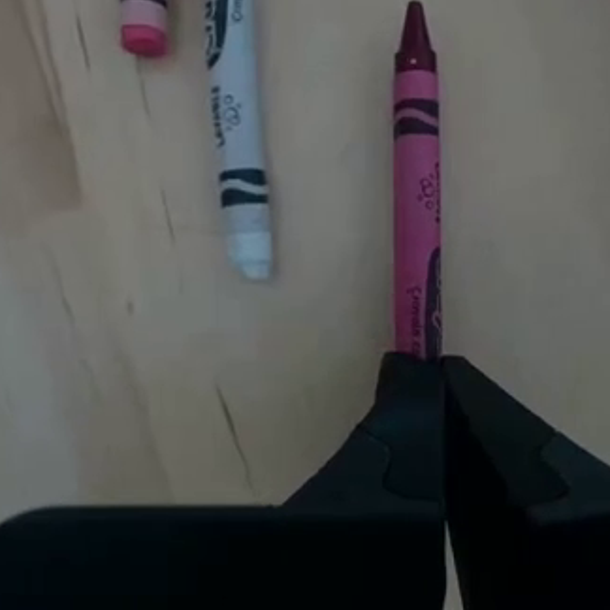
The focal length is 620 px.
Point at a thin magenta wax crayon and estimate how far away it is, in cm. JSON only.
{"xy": [417, 179], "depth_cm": 10.8}
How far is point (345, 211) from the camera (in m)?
0.117
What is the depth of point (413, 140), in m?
0.109
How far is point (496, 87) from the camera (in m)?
0.120
